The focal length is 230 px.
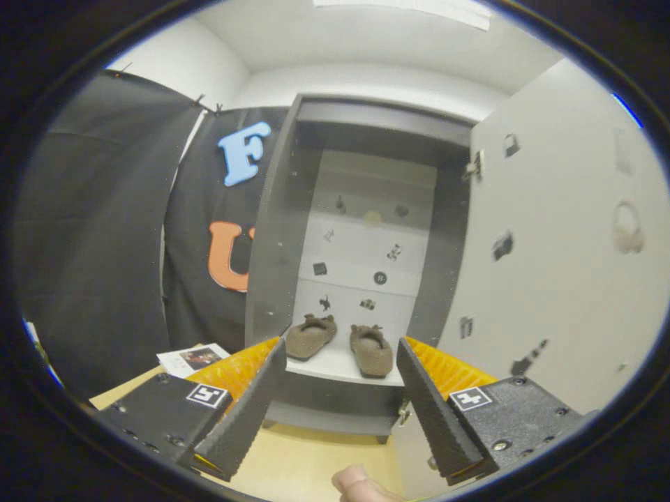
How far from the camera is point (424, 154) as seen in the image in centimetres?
47.3

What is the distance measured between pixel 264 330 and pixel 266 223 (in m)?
0.24

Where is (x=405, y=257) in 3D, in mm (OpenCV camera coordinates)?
(190, 20, 599)

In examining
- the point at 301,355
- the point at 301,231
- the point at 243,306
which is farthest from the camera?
the point at 243,306

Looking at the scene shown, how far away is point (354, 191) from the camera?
618 millimetres

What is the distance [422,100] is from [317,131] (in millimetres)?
1207

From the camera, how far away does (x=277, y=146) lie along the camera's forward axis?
34.6 centimetres

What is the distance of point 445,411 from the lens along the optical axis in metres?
0.06

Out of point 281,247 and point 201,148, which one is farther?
point 201,148

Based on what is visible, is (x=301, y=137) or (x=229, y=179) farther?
(x=229, y=179)

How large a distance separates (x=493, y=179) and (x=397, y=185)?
35.6 centimetres

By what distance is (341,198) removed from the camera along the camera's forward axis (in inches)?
24.46

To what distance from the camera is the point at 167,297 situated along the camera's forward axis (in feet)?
2.87

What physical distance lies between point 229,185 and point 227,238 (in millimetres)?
270

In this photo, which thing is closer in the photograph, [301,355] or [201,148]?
[301,355]

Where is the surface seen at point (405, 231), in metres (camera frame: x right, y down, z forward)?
(0.193, -0.064, 0.603)

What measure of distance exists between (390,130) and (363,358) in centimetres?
49.8

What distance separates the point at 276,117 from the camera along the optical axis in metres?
0.89

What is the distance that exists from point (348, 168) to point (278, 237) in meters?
0.34

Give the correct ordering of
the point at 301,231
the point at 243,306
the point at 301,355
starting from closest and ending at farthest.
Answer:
the point at 301,355 → the point at 301,231 → the point at 243,306

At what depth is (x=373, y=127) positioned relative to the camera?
35.4 centimetres

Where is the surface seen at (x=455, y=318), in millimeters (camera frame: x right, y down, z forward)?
(199, 126, 326)

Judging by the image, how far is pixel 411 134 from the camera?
354 millimetres
